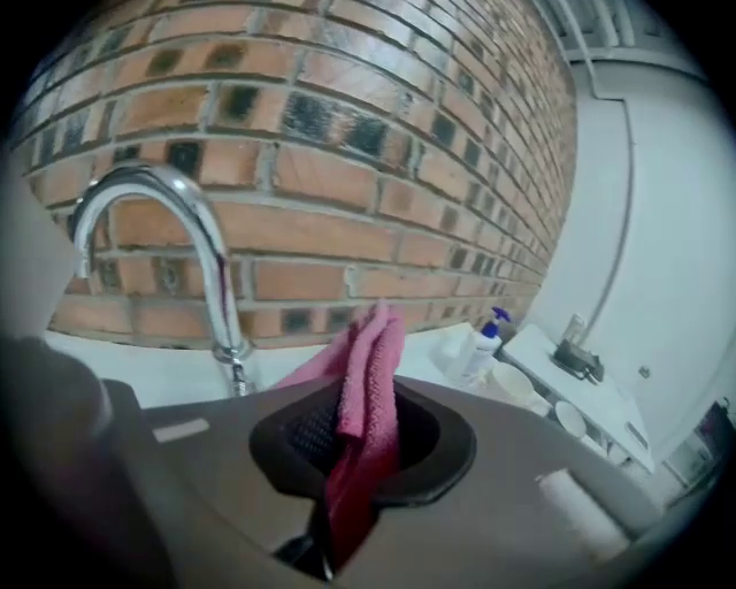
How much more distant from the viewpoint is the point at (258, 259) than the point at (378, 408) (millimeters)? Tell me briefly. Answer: The range offset of the point at (258, 259) beyond the point at (378, 408) is 103 mm.
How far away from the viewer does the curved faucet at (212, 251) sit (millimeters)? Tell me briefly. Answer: Relative to the camera, the curved faucet at (212, 251) sits at a depth of 89 mm.
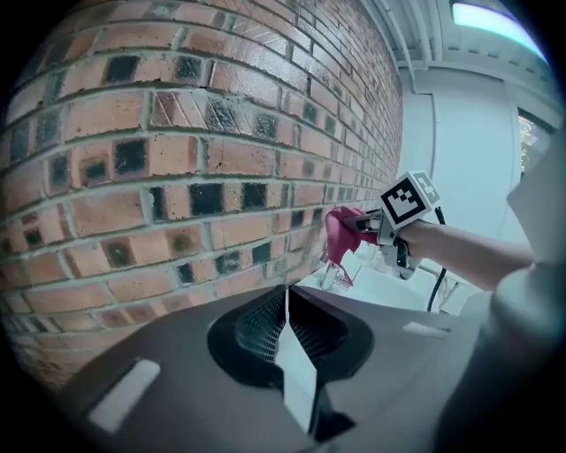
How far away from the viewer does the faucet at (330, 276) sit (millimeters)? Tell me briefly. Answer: Relative to the camera, the faucet at (330, 276) sits at a depth of 424 mm.
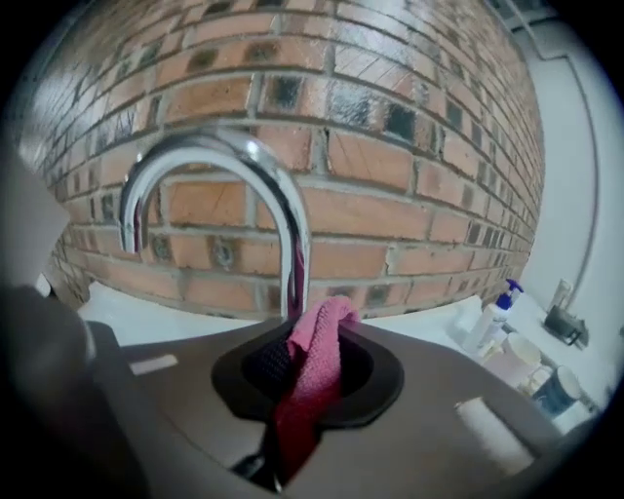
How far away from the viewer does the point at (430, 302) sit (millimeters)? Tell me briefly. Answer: Relative to the camera, the point at (430, 302) sits at a depth of 247 mm.
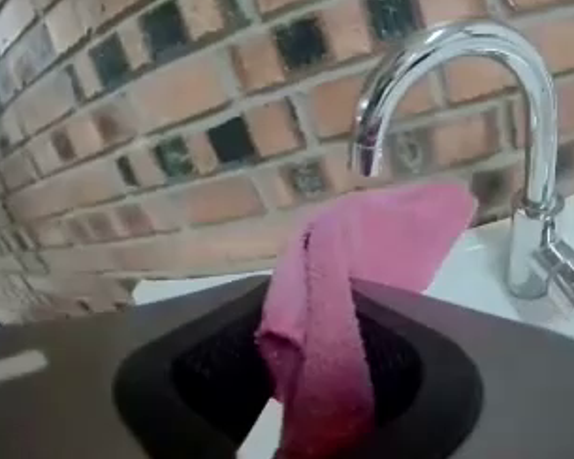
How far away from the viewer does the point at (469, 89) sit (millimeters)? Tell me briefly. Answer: Relative to the camera, the point at (469, 89) sits at a depth of 191 mm.
